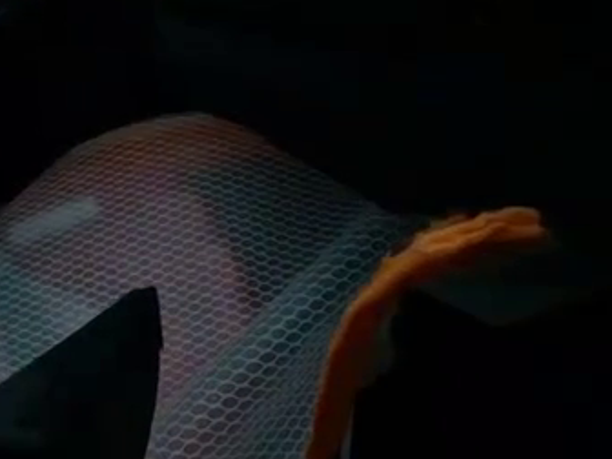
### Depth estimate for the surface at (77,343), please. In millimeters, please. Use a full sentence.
The estimated depth of the surface at (77,343) from the camera is 75 mm.

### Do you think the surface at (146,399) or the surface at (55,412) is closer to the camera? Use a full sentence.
Of the surface at (146,399) and the surface at (55,412), nearest the camera position is the surface at (55,412).

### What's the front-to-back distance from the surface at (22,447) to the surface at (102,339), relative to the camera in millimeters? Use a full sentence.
The depth offset of the surface at (102,339) relative to the surface at (22,447) is 31 mm.

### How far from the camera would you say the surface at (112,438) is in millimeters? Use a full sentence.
The surface at (112,438) is at a depth of 70 mm.

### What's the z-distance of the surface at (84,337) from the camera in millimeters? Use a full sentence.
The camera is separated from the surface at (84,337) by 78 mm.

